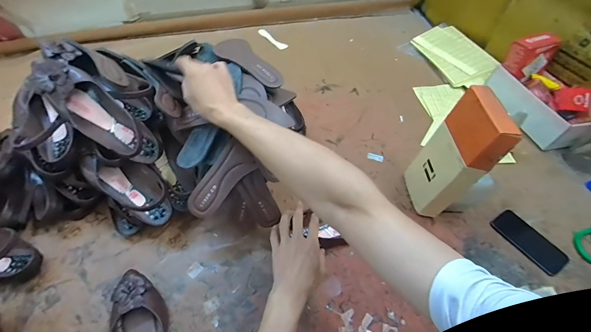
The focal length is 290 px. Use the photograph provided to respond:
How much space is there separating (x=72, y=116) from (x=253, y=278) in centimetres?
46.1

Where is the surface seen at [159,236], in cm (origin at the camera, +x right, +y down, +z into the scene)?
(-29.3, 15.3, 61.5)

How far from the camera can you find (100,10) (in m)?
1.047

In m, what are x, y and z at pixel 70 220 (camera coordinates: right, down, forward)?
(-0.499, 0.122, 0.627)

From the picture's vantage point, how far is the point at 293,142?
40.4cm

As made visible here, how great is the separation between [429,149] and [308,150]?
389mm

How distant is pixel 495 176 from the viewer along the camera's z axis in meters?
0.776

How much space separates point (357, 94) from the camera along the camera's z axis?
0.976 m

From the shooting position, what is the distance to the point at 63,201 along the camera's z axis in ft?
1.933

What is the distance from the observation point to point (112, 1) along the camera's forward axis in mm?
1025

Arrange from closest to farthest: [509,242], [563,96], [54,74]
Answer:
1. [54,74]
2. [509,242]
3. [563,96]

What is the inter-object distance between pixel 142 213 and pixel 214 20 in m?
0.927

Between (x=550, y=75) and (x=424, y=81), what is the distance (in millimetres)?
359

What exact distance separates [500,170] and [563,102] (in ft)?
1.011

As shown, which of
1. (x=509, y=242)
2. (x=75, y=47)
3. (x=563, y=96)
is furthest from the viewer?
(x=563, y=96)

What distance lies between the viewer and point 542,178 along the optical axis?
0.815m

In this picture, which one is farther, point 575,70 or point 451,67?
point 451,67

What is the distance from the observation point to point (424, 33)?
3.939 feet

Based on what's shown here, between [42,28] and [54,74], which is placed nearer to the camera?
[54,74]

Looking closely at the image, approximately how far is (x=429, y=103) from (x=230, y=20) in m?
0.853

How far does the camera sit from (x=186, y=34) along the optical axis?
1106 mm

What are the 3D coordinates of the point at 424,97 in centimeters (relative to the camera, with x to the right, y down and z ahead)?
(43.6, -23.3, 98.4)

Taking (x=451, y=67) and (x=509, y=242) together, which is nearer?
(x=509, y=242)
